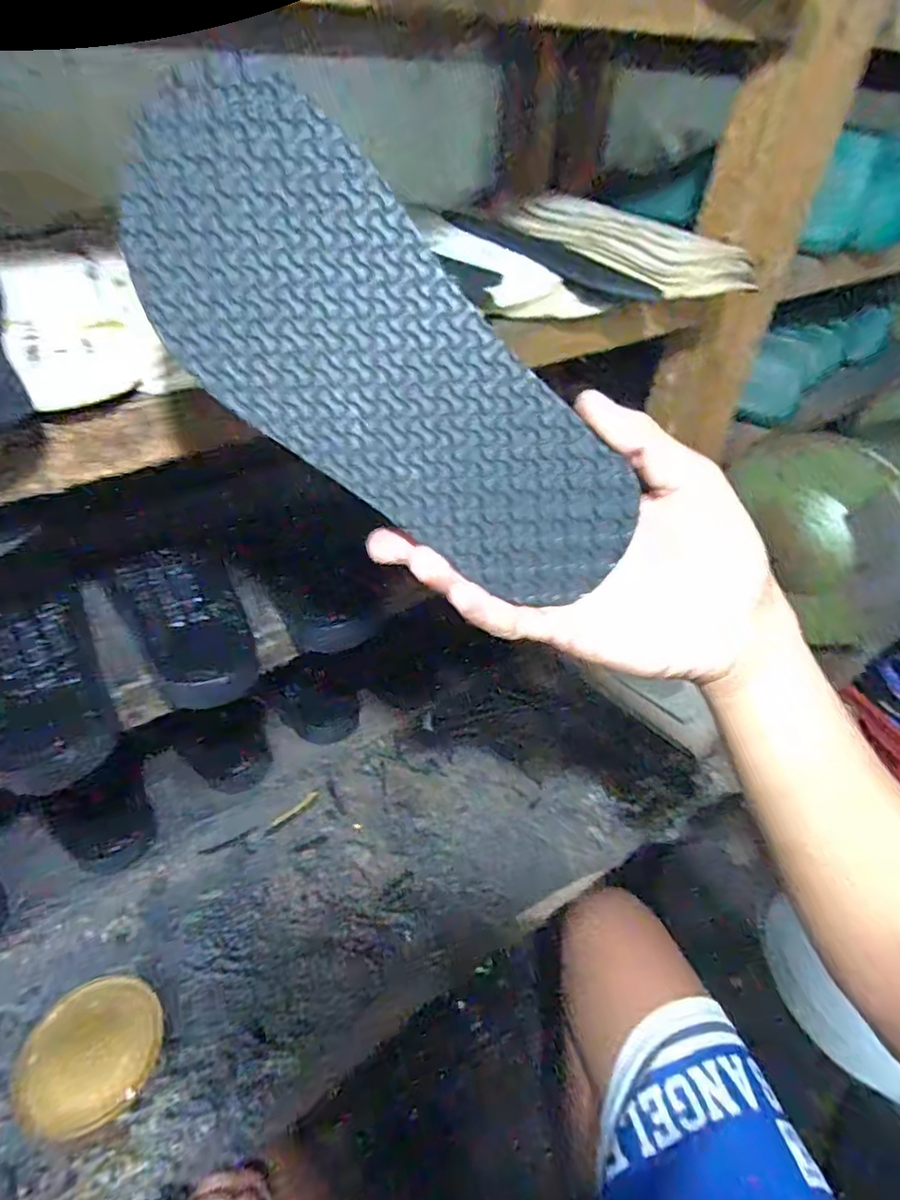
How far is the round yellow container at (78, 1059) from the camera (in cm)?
45.2
